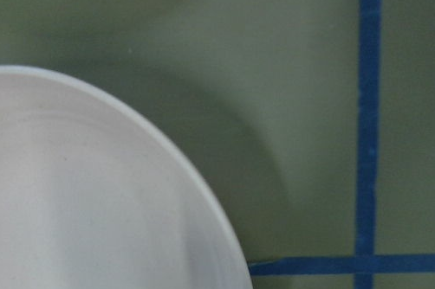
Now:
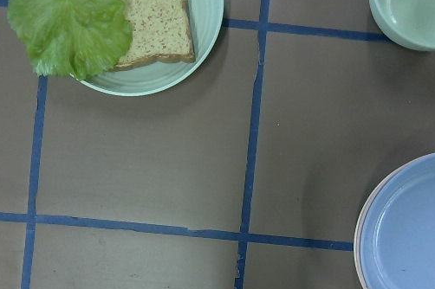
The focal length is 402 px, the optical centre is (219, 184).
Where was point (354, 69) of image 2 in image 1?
out of view
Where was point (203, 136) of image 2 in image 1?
[245, 47]
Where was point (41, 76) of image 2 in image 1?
out of view
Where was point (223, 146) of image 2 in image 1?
[297, 64]
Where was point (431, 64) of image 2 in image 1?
out of view
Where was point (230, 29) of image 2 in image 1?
out of view
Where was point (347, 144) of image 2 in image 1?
out of view
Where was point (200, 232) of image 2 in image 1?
[267, 263]
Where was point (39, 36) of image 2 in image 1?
out of view
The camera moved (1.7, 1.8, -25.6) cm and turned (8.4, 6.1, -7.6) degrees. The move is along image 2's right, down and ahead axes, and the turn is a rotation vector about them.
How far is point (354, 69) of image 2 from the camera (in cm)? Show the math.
Same point in image 1: out of view, so can't triangulate
Depth ≈ 45.5 cm
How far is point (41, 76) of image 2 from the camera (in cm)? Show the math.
Same point in image 1: out of view, so can't triangulate
Depth ≈ 45.4 cm
